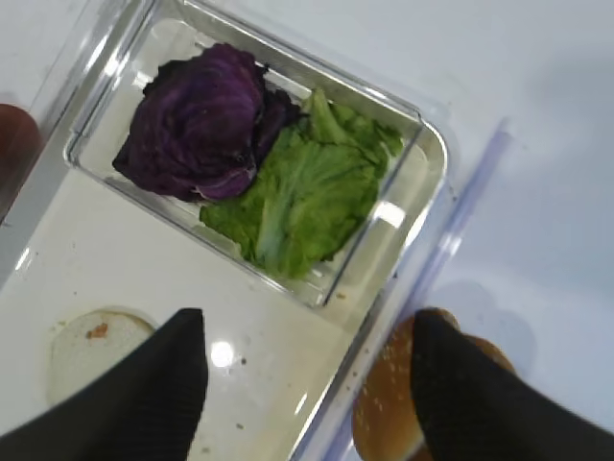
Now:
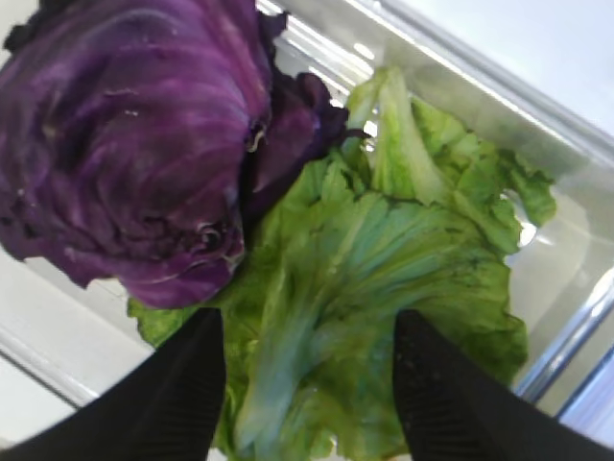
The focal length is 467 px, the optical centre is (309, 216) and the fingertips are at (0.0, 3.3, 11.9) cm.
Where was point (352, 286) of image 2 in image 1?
[306, 183]
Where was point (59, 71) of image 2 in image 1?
[173, 95]
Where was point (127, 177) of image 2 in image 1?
[202, 139]
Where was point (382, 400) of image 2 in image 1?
[323, 231]
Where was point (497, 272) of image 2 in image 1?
[370, 170]
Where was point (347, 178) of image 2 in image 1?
[300, 135]
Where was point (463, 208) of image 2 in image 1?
[354, 144]
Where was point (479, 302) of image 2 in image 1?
[363, 184]
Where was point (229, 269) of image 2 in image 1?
[249, 177]
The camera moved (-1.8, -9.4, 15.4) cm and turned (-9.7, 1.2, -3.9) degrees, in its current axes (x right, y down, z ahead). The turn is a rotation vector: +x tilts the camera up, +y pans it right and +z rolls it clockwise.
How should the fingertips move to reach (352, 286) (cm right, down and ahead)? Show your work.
In image 1: (306, 183)
Lens distortion: small
With the camera's turn undone = (306, 183) rotated by (9.7, -1.2, 3.9) degrees = (301, 101)
Parallax in y = 101 - 286 = -185 px
Pixels from centre = 101 - 216 = -115 px
Depth = (focal length × move down - pixels from centre × move ahead) / parallax = (467 × (-9.4) - (-115) × 15.4) / (-185) = (-4389.8 - (-1771)) / (-185) = -2618.8 / (-185) = 14.2 cm
Right of the camera = (x - centre x) × depth / focal length = (352 - 309) × 14.2 / 467 = 1.3 cm
Down from the camera = (y - centre y) × depth / focal length = (286 - 216) × 14.2 / 467 = 2.1 cm
From the fingertips = (right, down, depth) - fingertips = (1.3, 2.1, 14.2) - (0.0, 3.3, 11.9) = (1.3, -1.2, 2.3) cm
Between the fingers? no
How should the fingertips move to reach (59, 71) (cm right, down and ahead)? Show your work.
In image 1: (173, 95)
Lens distortion: small
With the camera's turn undone = (173, 95) rotated by (9.7, -1.2, 3.9) degrees = (165, -5)
Parallax in x = 165 - 59 = 106 px
Pixels from centre = 165 - 309 = -144 px
Depth = (focal length × move right - pixels from centre × move ahead) / parallax = (467 × (-1.8) - (-144) × 15.4) / 106 = (-840.6 - (-2217.6)) / 106 = 1377 / 106 = 13.0 cm
Right of the camera = (x - centre x) × depth / focal length = (59 - 309) × 13.0 / 467 = -7.0 cm
Down from the camera = (y - centre y) × depth / focal length = (71 - 216) × 13.0 / 467 = -4.0 cm
From the fingertips = (right, down, depth) - fingertips = (-7.0, -4.0, 13.0) - (0.0, 3.3, 11.9) = (-7.0, -7.3, 1.1) cm
Between the fingers? no
